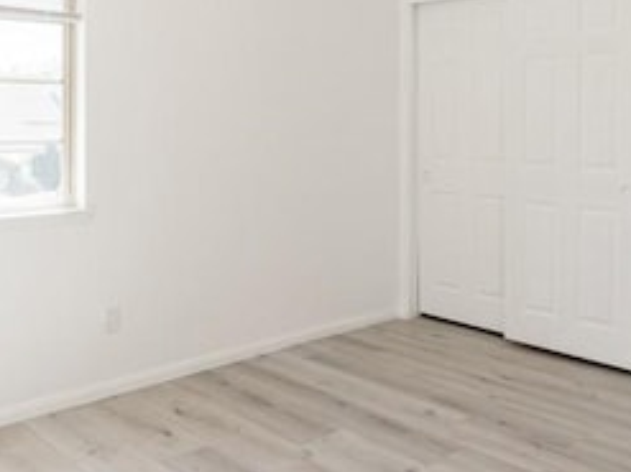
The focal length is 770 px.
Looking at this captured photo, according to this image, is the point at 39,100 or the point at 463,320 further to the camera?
the point at 463,320

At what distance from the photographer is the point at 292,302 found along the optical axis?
4.58 m

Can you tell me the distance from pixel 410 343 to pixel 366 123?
53.9 inches

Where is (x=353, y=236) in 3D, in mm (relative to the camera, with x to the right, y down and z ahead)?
(243, -21, 4879)

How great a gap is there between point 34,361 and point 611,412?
2604 millimetres

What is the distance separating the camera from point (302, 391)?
387cm

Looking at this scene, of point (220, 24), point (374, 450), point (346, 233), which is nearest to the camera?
point (374, 450)

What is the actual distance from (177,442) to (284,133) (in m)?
1.83

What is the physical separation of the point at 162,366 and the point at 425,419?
1.36 meters

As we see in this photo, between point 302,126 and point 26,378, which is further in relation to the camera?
point 302,126

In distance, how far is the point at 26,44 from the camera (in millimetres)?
3423

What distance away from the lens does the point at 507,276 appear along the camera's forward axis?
4623 mm

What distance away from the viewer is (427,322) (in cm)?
508

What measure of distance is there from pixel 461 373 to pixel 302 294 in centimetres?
104

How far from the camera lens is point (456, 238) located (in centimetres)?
495

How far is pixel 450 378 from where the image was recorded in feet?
13.3

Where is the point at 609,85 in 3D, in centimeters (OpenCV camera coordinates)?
(157, -81, 400)

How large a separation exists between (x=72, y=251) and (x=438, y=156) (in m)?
2.43

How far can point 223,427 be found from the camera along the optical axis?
345cm

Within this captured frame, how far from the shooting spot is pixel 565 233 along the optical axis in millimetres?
4303

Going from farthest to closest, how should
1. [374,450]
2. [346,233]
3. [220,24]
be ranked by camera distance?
[346,233]
[220,24]
[374,450]

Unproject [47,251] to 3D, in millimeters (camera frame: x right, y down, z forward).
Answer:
(-1211, 52, 3523)
